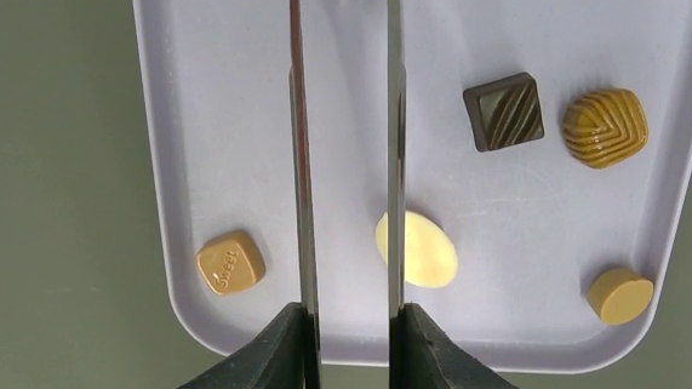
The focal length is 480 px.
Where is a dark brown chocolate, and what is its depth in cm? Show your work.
Location: (503, 108)
Edge pixels: (470, 121), (540, 103)
Apparent size = sqrt((540 - 470)**2 + (121 - 103)**2) = 72 px
Actual size ~ 2.7 cm
Depth = focal length * actual size / apparent size = 480 * 2.7 / 72 = 18.0 cm
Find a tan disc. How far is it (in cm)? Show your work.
Location: (618, 293)
Edge pixels: (599, 316), (640, 275)
Apparent size = sqrt((640 - 599)**2 + (316 - 275)**2) = 58 px
Actual size ~ 2.5 cm
Depth = focal length * actual size / apparent size = 480 * 2.5 / 58 = 20.7 cm
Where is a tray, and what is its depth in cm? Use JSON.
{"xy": [535, 221], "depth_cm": 21.1}
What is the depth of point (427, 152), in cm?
20.3
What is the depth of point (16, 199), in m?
0.22
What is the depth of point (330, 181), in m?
0.21
